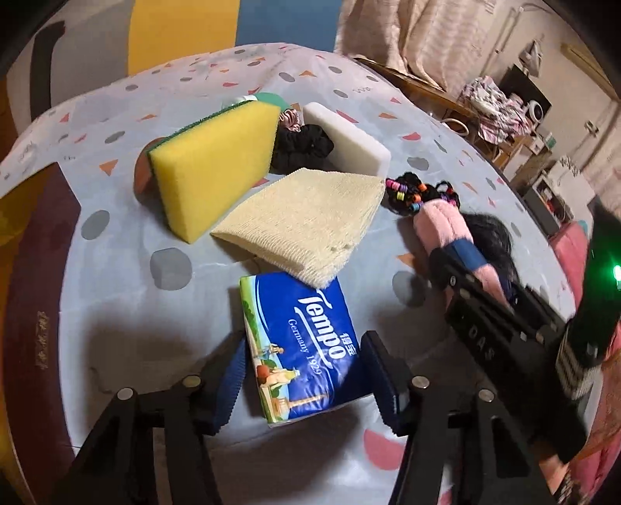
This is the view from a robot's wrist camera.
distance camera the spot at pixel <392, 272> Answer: ~173 millimeters
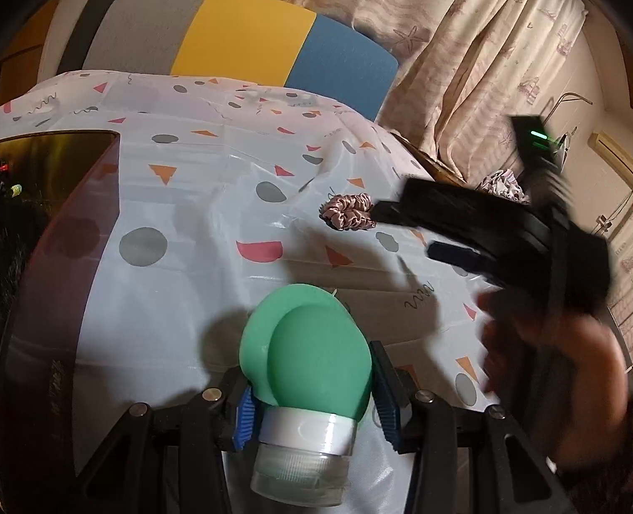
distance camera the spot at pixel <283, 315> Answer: ~95 millimeters
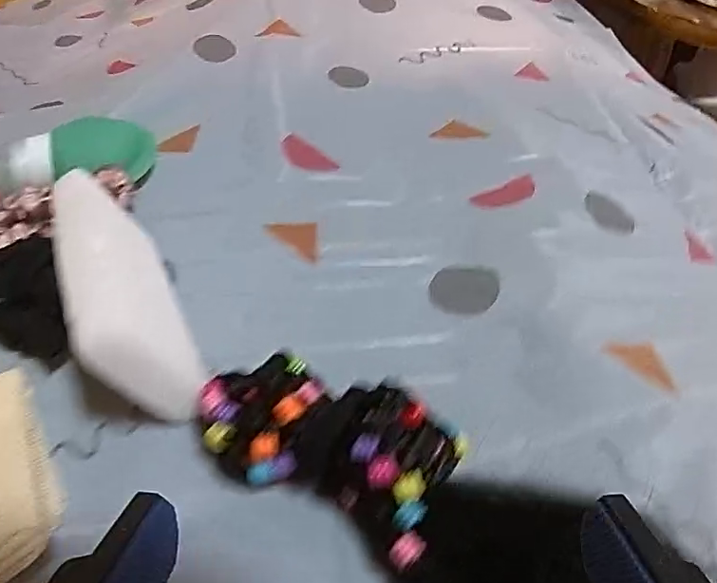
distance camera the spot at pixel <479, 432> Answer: ~197 millimeters
